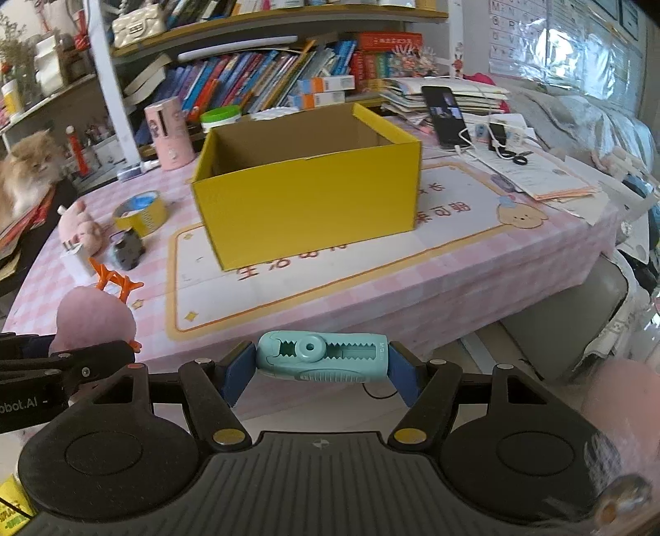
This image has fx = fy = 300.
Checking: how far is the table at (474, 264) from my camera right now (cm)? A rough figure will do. It's 32cm away.
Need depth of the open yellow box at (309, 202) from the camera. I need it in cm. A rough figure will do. The open yellow box at (309, 202) sits about 31cm away.
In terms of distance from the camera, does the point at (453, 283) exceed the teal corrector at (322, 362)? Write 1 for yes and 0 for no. 1
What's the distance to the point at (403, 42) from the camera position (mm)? I'd estimate 706mm.
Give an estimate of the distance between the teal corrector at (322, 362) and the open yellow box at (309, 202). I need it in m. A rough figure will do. roughly 0.22m
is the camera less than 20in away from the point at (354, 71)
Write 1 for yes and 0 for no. 0
